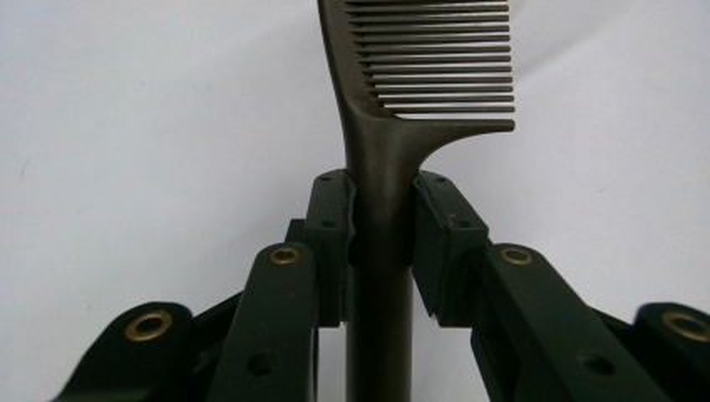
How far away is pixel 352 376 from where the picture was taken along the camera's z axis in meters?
0.100

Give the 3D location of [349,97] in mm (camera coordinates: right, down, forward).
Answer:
(-1, -27, 95)

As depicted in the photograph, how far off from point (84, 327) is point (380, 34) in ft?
0.521

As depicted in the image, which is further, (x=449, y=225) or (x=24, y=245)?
(x=24, y=245)

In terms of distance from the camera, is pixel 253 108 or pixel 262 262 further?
pixel 253 108

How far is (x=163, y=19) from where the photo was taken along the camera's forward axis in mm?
212

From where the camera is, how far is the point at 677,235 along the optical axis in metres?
0.165

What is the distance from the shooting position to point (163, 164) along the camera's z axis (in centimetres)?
17.5

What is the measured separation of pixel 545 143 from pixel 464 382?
0.398 feet

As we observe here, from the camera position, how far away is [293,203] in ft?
0.554

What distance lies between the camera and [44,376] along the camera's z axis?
0.139 metres

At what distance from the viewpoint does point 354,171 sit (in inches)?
3.85

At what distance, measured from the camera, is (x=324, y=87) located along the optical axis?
0.639 ft

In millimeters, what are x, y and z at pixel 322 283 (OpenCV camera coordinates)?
(-7, 18, 78)

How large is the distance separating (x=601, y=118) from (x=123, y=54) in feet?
0.863

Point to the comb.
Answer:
[382, 168]

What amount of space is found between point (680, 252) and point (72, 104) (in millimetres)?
304

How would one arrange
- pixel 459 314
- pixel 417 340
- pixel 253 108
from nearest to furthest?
pixel 459 314
pixel 417 340
pixel 253 108
